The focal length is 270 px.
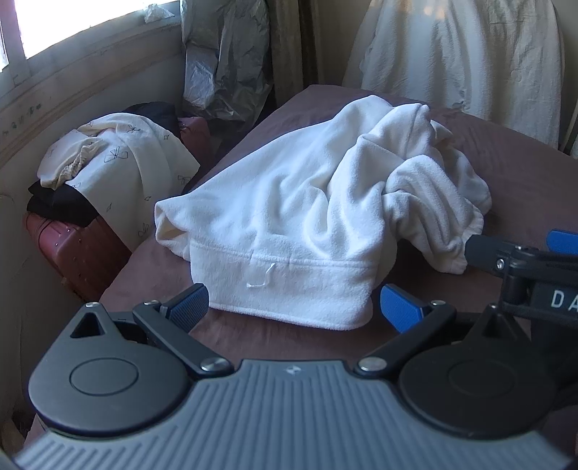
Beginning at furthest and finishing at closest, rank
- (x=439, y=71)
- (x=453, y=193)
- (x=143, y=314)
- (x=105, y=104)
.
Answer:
(x=439, y=71) > (x=105, y=104) > (x=453, y=193) > (x=143, y=314)

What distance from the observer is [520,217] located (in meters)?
0.360

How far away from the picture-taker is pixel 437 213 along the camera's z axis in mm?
258

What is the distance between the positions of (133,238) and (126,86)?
45.6 cm

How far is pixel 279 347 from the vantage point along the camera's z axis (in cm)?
25.9

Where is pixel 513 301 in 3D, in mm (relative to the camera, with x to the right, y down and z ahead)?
(93, 28, 83)

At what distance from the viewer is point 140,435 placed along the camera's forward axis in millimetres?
36

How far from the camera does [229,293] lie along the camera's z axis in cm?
27.2

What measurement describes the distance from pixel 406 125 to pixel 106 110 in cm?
62.3

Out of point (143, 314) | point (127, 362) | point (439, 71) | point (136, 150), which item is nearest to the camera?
point (127, 362)

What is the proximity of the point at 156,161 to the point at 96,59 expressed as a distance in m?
0.389

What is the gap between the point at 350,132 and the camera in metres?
0.373

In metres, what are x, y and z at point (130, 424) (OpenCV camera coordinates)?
(-0.033, 0.039, 0.037)

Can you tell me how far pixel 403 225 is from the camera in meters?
0.253

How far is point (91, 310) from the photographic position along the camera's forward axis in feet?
0.259

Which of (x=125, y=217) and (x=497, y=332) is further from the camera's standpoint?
(x=125, y=217)

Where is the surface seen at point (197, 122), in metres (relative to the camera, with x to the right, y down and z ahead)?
(-0.196, -0.232, 0.498)

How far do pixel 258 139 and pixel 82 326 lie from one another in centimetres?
51.8

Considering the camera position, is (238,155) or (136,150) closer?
(136,150)

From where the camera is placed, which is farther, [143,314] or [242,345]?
[242,345]

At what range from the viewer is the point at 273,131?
0.557 meters

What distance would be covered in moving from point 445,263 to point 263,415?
29.8 cm

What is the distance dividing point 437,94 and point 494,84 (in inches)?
9.01
